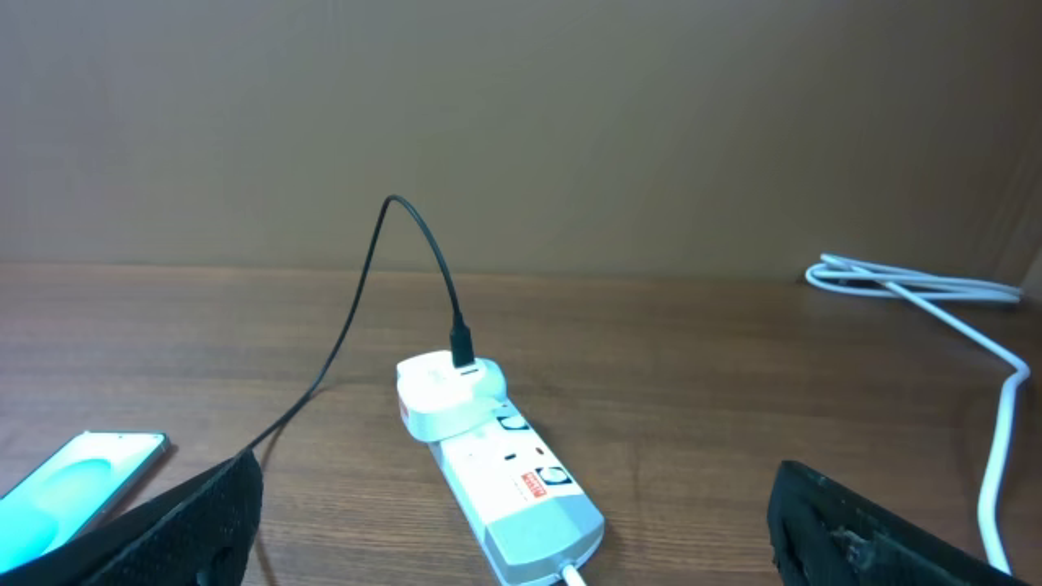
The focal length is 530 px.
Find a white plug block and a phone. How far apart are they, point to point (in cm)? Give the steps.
White plug block: at (450, 397), depth ~ 33.5 cm
Phone: at (59, 502), depth ~ 31.6 cm
Gap in the image plane ~ 24.1 cm
Depth gap = 33.5 - 31.6 = 1.9 cm
Distance = sqrt(gap in the image plane**2 + depth gap**2) = sqrt(24.1**2 + 1.9**2) = 24.2 cm
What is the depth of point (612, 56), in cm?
54.1
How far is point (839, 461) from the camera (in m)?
0.362
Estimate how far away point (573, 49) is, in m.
0.539
